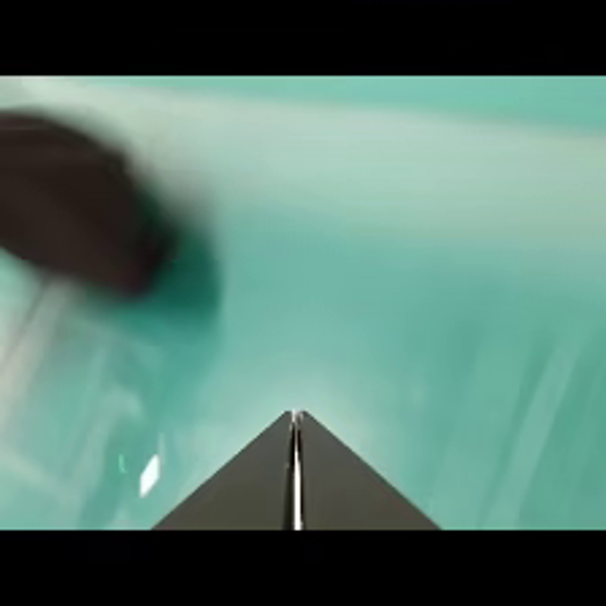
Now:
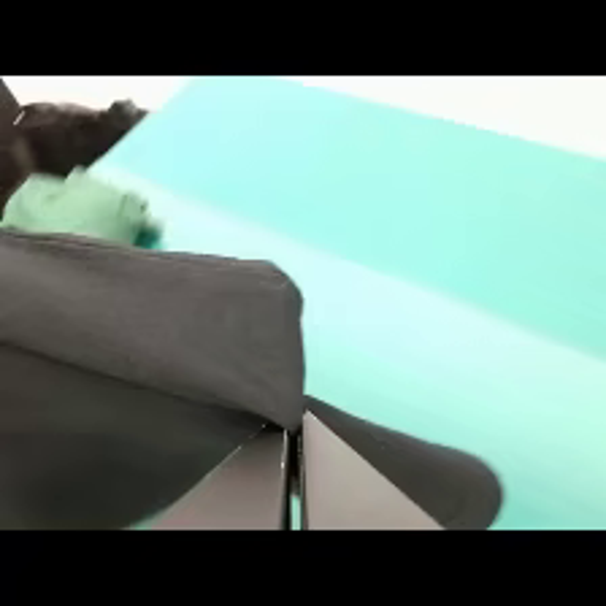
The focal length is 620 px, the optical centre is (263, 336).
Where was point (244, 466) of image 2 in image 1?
on the gripper
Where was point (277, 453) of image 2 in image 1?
on the gripper
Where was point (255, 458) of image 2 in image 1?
on the gripper
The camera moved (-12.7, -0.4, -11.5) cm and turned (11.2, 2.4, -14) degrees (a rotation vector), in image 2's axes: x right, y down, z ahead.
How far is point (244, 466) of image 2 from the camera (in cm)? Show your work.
In image 1: it moves with the camera, so can't triangulate
Depth ≈ 12.8 cm
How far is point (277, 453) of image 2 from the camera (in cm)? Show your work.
In image 1: it moves with the camera, so can't triangulate
Depth ≈ 13.6 cm
